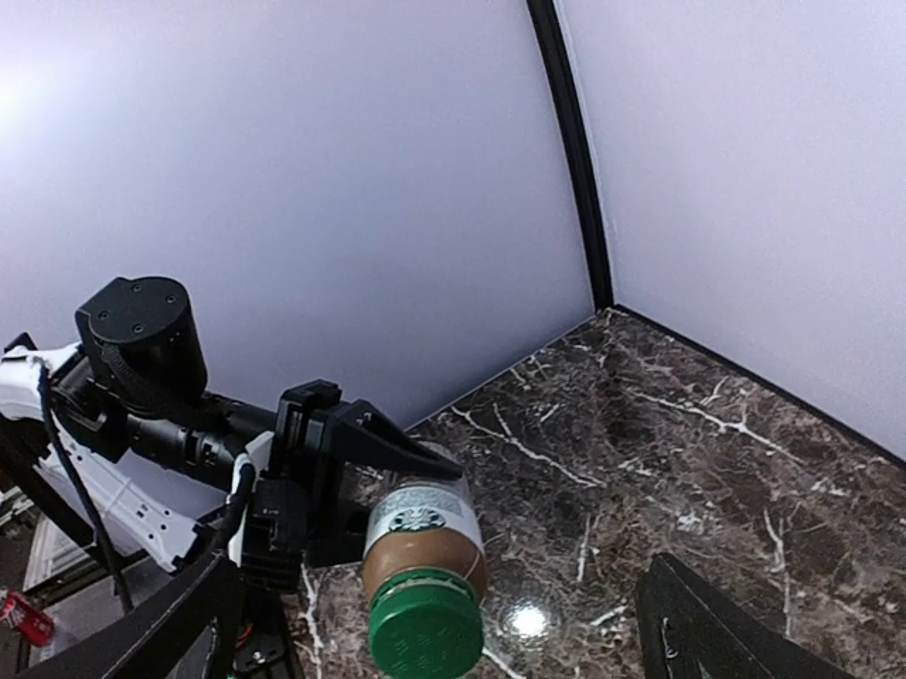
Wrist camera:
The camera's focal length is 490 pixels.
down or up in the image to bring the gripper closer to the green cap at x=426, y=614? down
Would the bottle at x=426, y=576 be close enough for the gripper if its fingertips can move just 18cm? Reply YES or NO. YES
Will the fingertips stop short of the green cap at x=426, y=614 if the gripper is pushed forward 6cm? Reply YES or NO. NO
